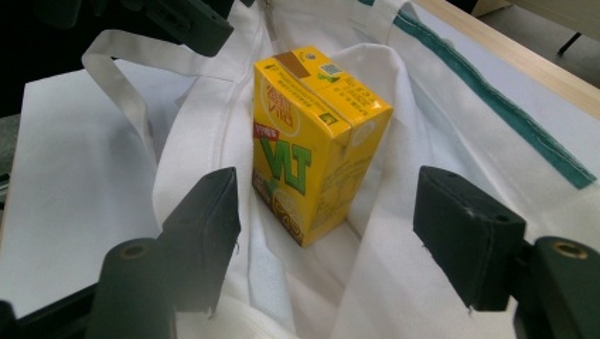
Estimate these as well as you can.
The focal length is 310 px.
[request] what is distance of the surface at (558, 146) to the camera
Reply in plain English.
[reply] In this image, the depth of the surface at (558, 146) is roughly 13.6 centimeters.
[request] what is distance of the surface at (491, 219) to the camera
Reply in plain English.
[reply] In this image, the depth of the surface at (491, 219) is roughly 6.8 centimeters.
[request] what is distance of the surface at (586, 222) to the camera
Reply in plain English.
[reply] In this image, the depth of the surface at (586, 222) is roughly 12.5 centimeters.
